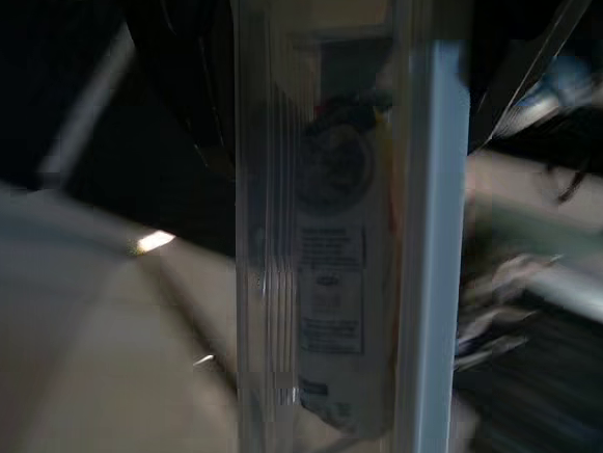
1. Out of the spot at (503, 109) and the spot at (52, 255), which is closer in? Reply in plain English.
The spot at (503, 109), by the look of it.
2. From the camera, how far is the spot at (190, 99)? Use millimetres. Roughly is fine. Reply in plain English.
I'd say 81 mm.
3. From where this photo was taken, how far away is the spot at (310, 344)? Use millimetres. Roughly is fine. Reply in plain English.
The depth is 97 mm.
